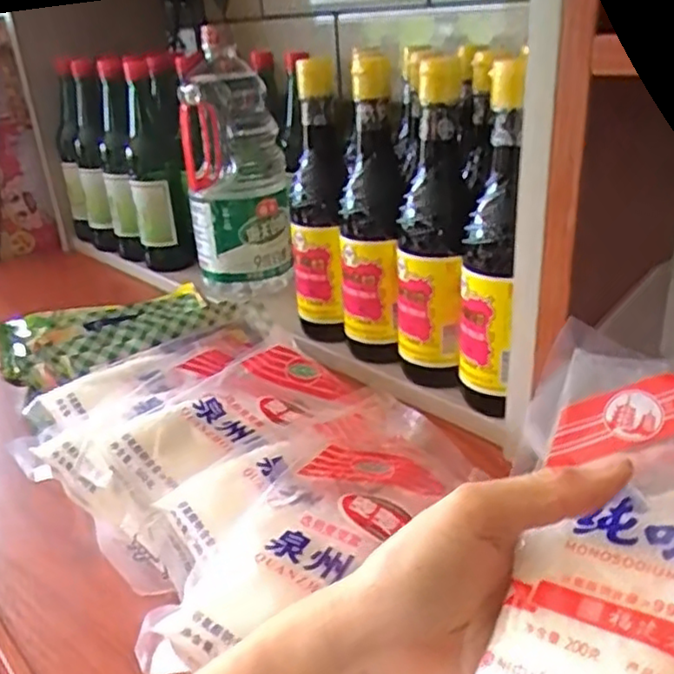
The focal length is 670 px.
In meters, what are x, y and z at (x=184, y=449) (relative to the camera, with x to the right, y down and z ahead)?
(-0.101, 0.075, 0.445)

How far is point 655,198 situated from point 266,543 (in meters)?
0.375

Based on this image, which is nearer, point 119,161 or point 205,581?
point 205,581

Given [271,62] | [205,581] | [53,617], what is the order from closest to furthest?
1. [205,581]
2. [53,617]
3. [271,62]

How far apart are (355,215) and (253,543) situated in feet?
1.048

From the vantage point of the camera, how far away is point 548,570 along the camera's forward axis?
0.768 ft

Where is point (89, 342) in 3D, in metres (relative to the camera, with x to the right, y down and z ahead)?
(-0.215, 0.005, 0.585)

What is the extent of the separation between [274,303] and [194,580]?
1.618ft

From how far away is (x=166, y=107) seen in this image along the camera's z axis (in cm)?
90.7

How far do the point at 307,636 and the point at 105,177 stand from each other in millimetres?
816

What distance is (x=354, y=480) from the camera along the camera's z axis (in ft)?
1.402

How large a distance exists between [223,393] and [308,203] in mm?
235

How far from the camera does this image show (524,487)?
229 millimetres

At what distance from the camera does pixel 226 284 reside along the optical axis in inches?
32.51

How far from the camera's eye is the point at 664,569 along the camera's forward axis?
22.1cm

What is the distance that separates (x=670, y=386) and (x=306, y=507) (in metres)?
0.218

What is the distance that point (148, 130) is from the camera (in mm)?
873

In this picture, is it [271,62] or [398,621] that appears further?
[271,62]

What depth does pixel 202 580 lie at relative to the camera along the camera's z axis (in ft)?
1.190

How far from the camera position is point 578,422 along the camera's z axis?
278 millimetres

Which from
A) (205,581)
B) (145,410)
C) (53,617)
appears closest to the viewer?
(205,581)

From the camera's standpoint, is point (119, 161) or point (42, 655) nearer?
point (42, 655)

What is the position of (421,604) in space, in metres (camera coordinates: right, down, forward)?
(0.028, 0.090, 0.224)
